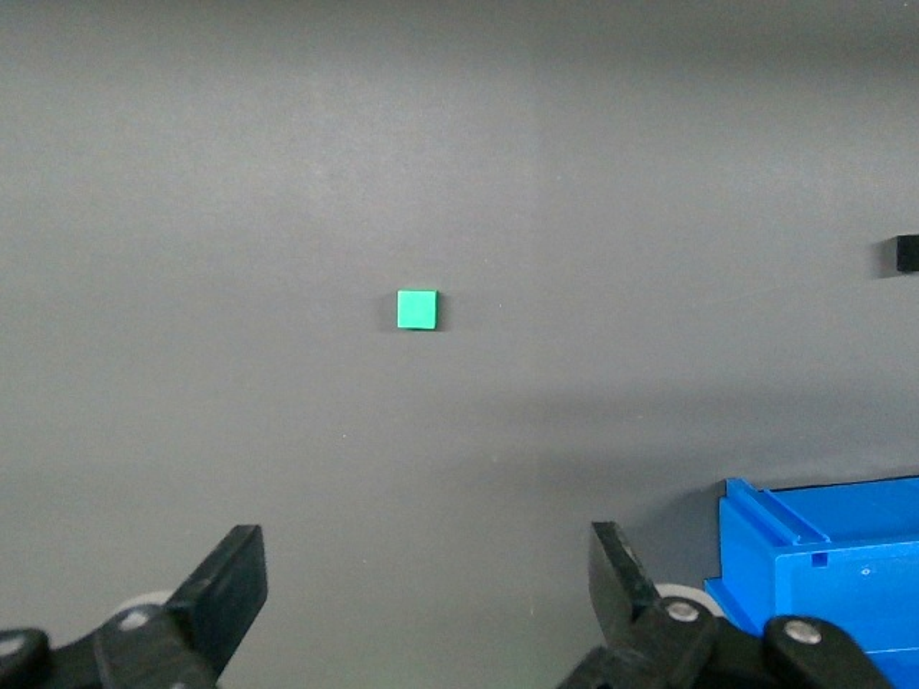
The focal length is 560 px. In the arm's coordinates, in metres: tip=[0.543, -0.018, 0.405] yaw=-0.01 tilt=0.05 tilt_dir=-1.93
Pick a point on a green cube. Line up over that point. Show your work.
Green cube: at (417, 312)
Spot straight below the gripper: (461, 357)
Offset right in the image ≈ -0.039 m
Offset up in the image ≈ 0.050 m
Image right, in the arm's axes = (cos(yaw), sin(yaw)) = (cos(-0.01), sin(-0.01)) = (1.000, -0.010)
Image up, in the arm's axes = (-sin(yaw), cos(yaw)) = (0.010, 1.000)
Move = offset right × image right + offset up × image up = -0.039 × (1.000, -0.010) + 0.050 × (0.010, 1.000) = (-0.038, 0.050) m
Target = tip + move = (0.543, -0.018) + (-0.038, 0.050) = (0.505, 0.032) m
Length of the move = √((-0.038)² + 0.050²) = 0.063 m
Lined up before the move (within 0.02 m)? 0.063 ≥ 0.02, so no
